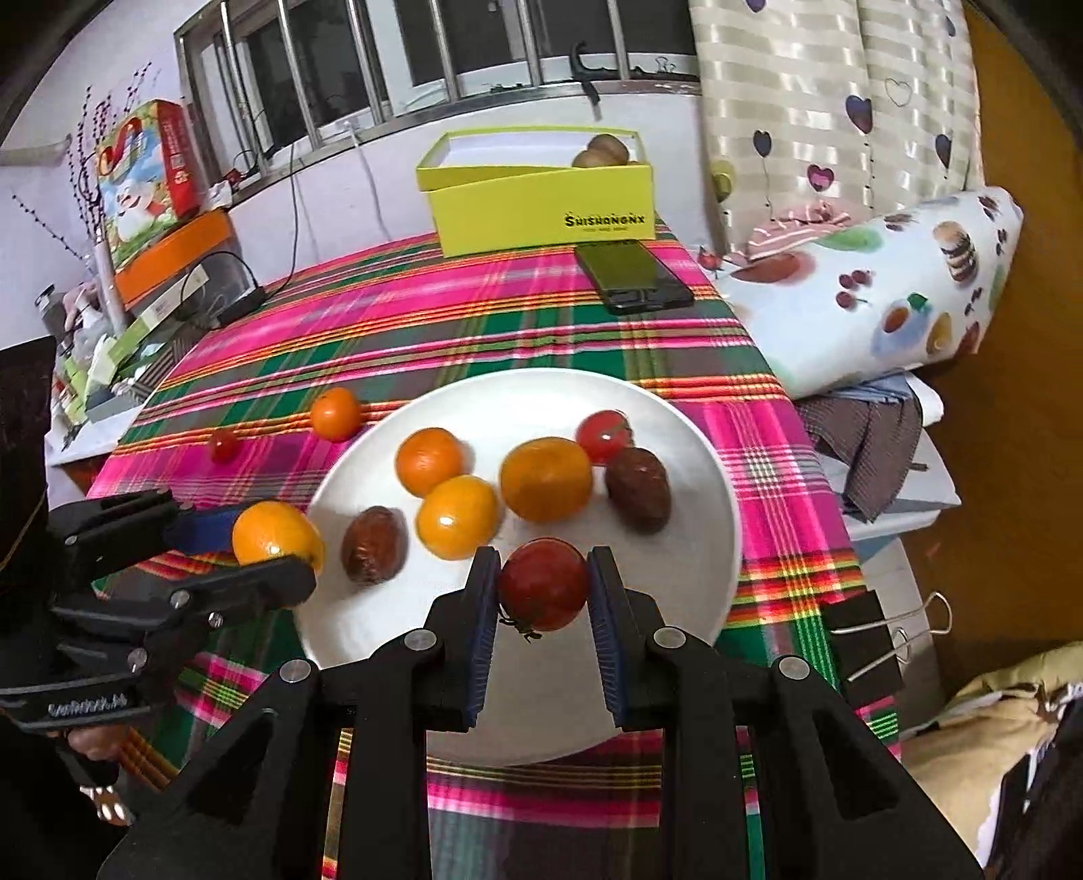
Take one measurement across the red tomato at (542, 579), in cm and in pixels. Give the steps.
Actual size ~ 2.6 cm
Endpoints: (529, 541), (559, 629)
Size in pixels = sqrt((559 - 529)**2 + (629 - 541)**2) = 93 px
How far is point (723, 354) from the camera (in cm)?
25.9
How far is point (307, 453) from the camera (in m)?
0.256
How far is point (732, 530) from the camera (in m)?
0.141
